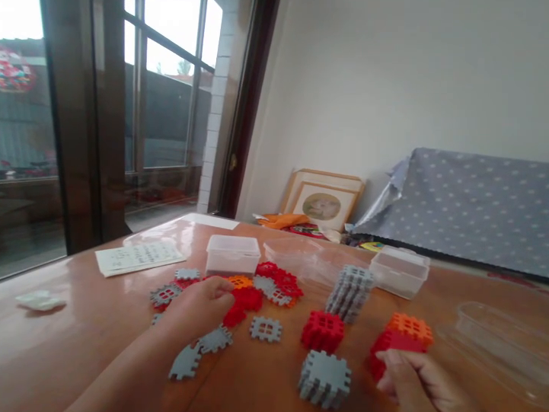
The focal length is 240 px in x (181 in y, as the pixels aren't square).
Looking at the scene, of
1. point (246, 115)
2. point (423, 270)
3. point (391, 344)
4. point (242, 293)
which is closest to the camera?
point (391, 344)

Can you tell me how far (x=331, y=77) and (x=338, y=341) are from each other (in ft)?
5.792

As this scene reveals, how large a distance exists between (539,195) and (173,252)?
5.566 feet

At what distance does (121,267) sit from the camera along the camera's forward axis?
540 millimetres

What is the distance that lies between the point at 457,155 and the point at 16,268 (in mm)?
2957

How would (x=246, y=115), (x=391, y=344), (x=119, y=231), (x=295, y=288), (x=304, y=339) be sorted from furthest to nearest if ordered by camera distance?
(x=246, y=115), (x=119, y=231), (x=295, y=288), (x=304, y=339), (x=391, y=344)

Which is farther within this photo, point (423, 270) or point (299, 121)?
point (299, 121)

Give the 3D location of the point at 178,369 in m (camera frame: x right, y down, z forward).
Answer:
(-0.130, 0.291, 0.323)

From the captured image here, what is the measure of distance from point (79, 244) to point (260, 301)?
0.690m

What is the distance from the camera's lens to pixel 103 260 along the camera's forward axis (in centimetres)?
55.6

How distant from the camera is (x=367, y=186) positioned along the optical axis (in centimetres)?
168.0

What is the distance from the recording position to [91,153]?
27.48 inches

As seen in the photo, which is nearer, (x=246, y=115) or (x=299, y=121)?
(x=246, y=115)

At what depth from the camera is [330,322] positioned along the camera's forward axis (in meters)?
0.413

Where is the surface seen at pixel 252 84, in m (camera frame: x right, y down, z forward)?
(-0.125, -0.893, 1.329)

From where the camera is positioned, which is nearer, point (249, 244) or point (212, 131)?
point (249, 244)

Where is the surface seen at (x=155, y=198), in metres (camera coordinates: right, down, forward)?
(-0.994, -0.084, 1.959)

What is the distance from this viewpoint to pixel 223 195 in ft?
5.336

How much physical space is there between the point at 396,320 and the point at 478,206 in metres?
1.246

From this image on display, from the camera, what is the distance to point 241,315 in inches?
17.85

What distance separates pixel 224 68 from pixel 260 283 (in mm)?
1528

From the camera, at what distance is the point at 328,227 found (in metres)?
1.577

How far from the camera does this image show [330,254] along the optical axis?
686mm
